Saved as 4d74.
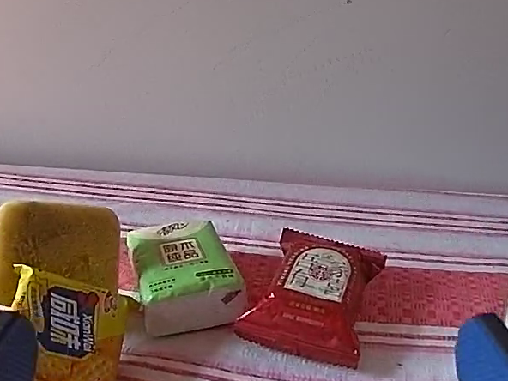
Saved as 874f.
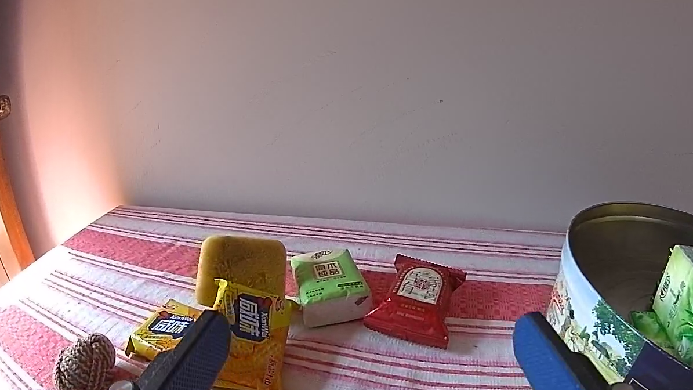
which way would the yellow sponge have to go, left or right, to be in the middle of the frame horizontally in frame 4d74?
Right
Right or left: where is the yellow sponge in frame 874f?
Left
